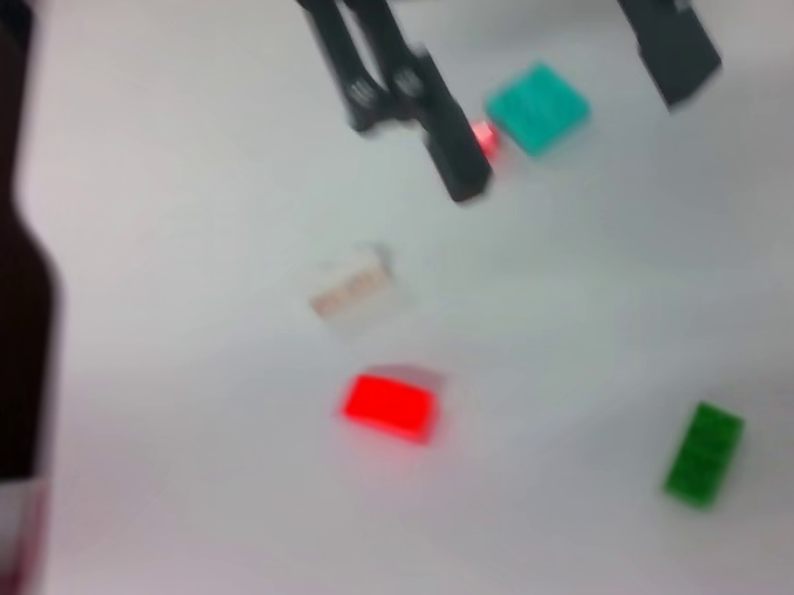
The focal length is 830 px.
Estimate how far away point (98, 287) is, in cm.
33.3
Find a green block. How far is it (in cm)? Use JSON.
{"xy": [702, 453], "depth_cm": 27.2}
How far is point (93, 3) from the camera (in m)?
0.402
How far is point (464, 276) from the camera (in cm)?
31.8
